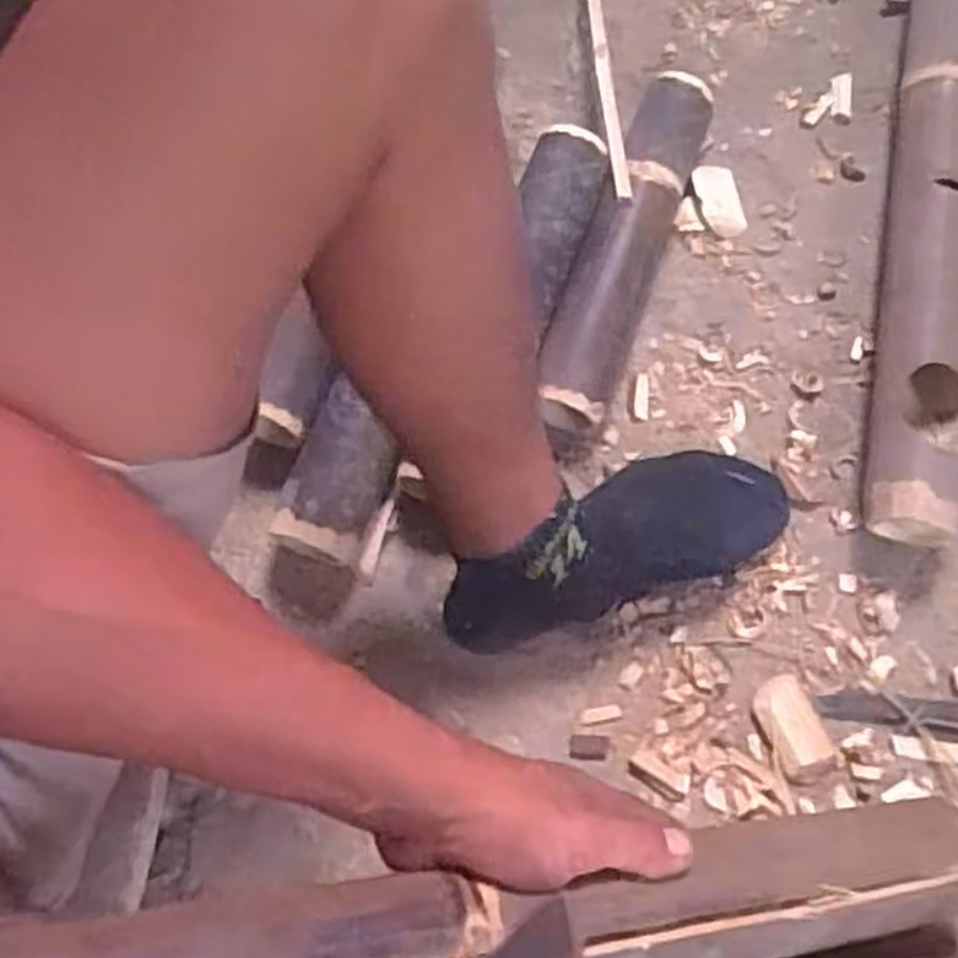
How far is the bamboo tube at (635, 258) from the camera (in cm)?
73.8
